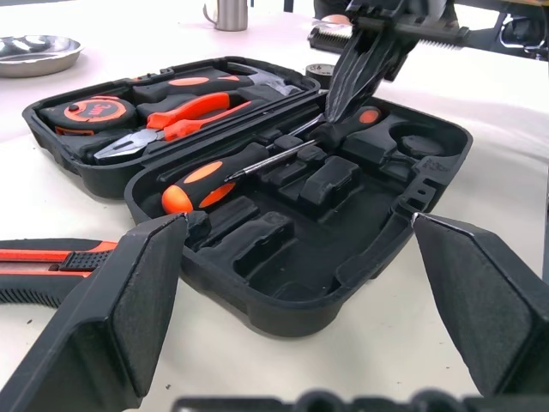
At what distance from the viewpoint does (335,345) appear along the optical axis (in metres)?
0.150

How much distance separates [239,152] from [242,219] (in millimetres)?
69

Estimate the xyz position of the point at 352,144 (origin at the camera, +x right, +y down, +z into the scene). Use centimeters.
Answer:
(6.1, -4.8, 25.8)

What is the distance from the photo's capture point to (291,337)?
0.152 meters

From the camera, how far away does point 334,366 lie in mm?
143

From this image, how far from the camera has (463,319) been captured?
7.6 centimetres

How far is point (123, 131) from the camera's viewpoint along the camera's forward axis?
0.251 meters

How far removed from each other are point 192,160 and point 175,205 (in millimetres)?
43

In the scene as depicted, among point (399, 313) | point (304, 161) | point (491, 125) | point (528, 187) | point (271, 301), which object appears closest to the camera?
point (271, 301)

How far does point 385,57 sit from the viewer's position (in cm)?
23.3

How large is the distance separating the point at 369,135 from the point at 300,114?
0.065 m

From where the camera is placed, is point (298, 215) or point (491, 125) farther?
point (491, 125)

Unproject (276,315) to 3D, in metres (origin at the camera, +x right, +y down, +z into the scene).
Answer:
(0.001, 0.045, 0.141)

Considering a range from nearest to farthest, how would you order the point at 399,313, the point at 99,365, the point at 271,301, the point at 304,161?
the point at 99,365 < the point at 271,301 < the point at 399,313 < the point at 304,161

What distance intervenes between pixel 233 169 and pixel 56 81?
1.054ft

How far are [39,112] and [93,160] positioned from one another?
0.278 feet

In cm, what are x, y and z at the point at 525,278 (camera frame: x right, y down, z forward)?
(4.8, 1.4, 6.4)

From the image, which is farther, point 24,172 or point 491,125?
point 491,125

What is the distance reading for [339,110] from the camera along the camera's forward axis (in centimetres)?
24.5

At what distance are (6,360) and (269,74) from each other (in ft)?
1.117

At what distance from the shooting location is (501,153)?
0.316 meters

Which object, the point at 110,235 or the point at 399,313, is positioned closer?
the point at 399,313

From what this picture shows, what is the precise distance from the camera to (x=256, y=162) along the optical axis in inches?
9.06
